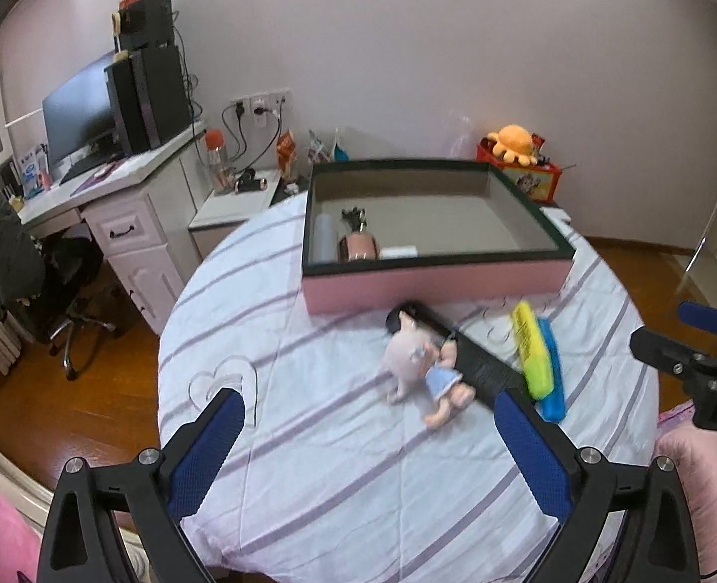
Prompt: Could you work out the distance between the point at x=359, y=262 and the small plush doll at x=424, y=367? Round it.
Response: 10 centimeters

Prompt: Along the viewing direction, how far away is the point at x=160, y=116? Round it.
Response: 74 centimeters

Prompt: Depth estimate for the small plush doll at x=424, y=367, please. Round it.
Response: 21 centimeters

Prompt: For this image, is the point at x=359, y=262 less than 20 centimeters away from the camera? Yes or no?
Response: no

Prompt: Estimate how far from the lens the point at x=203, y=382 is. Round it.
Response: 23 centimeters

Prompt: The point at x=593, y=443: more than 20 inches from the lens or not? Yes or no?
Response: no

